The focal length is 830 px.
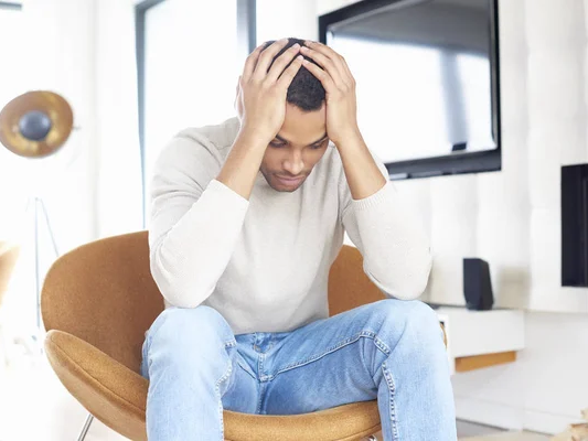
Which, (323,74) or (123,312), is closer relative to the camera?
(323,74)

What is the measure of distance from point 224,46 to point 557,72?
283cm

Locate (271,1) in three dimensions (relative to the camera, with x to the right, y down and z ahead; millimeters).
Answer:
(-120, -1191, 4527)

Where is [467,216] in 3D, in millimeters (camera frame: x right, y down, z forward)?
(663, -15, 3184)

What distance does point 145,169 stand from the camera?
6327mm

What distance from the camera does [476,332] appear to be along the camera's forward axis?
9.59 feet

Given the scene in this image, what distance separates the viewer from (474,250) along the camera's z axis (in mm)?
3153

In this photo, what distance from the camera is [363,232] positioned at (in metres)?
1.53

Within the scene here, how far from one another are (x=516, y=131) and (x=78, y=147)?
4.09 metres

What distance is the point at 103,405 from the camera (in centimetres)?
157

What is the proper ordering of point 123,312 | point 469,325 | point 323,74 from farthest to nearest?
point 469,325 > point 123,312 > point 323,74

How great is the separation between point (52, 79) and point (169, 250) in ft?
18.0

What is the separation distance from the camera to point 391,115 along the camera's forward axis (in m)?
3.57

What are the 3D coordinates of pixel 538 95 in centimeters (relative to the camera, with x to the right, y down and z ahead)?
(84, -43, 287)

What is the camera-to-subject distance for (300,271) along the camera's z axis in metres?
1.63

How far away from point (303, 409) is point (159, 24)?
5.03 meters

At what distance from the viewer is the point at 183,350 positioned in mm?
1298

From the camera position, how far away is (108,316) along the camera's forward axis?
74.4 inches

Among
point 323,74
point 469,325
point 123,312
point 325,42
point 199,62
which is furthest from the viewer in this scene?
point 199,62

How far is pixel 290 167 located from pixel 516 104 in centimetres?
168

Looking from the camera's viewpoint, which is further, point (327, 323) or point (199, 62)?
point (199, 62)

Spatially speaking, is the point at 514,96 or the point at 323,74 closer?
the point at 323,74

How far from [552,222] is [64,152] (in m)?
4.32
